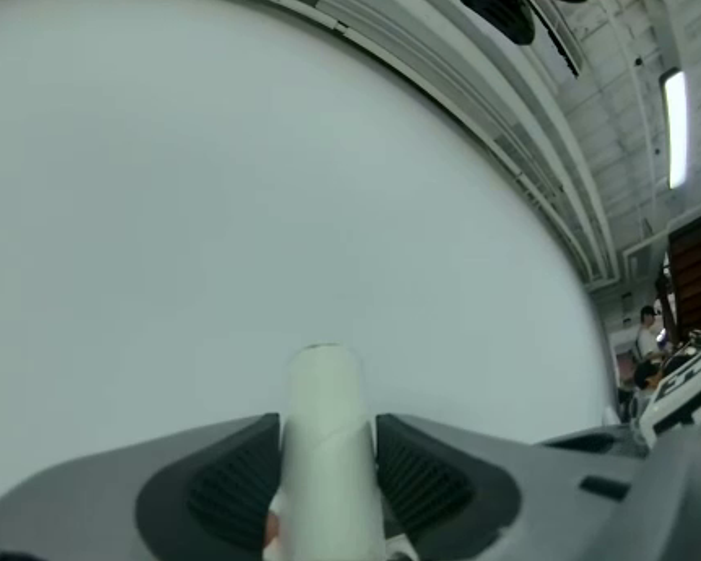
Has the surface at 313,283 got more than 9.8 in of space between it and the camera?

yes

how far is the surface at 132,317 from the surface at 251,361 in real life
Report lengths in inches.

5.1

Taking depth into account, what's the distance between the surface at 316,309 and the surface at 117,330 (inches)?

8.7

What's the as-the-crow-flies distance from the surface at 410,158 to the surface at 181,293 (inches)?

26.8

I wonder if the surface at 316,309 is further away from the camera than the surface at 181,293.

yes

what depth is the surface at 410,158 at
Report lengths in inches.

26.5

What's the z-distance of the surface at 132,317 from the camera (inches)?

7.3

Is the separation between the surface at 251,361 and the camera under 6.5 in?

no

